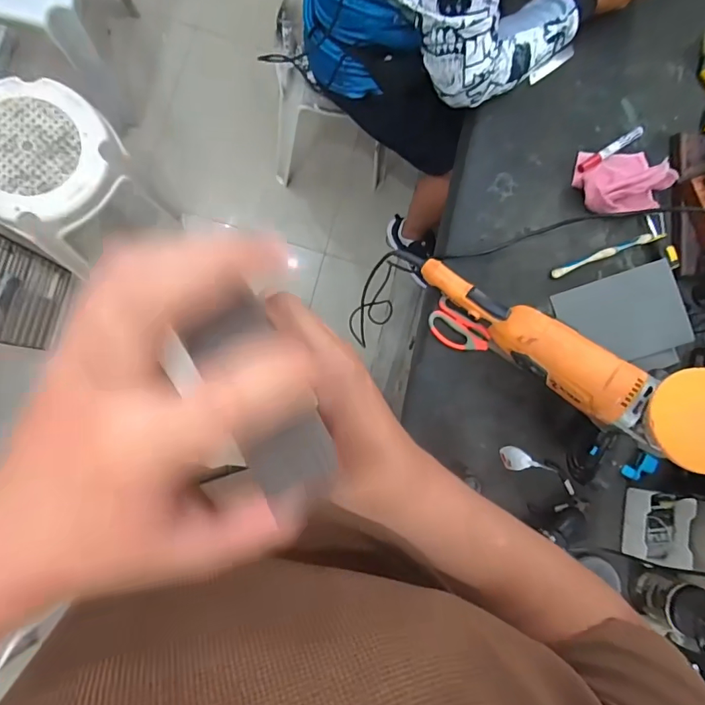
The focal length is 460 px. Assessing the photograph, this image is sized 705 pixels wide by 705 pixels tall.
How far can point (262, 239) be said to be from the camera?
1512 millimetres

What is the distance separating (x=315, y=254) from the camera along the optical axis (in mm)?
1489

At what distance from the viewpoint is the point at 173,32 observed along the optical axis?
1.409 m

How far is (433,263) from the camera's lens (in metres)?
0.691

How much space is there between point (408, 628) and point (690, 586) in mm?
636

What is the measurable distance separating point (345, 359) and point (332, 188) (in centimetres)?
132.9

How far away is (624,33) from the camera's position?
82.1 centimetres

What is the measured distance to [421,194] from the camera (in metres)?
1.290

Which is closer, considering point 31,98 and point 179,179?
point 31,98

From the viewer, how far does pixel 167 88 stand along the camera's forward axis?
1434mm

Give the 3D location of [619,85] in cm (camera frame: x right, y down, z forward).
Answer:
(47.3, -47.4, 82.4)

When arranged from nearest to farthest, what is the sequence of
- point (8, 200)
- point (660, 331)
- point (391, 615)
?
point (391, 615)
point (660, 331)
point (8, 200)

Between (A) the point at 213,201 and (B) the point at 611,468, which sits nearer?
(B) the point at 611,468

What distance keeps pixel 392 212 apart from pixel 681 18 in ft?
2.743

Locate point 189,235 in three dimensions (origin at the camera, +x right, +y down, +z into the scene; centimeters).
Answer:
(-51.9, -37.3, 145.5)

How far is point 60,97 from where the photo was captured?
989mm

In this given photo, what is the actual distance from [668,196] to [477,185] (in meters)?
0.338

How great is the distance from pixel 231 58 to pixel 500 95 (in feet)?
3.366

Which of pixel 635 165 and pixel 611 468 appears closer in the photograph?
pixel 611 468

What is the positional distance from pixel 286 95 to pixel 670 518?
3.889 ft

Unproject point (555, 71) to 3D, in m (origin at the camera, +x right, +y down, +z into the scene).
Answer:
(0.352, -0.488, 0.808)

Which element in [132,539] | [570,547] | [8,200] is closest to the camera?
[132,539]

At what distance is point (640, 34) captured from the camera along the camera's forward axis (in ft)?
2.734
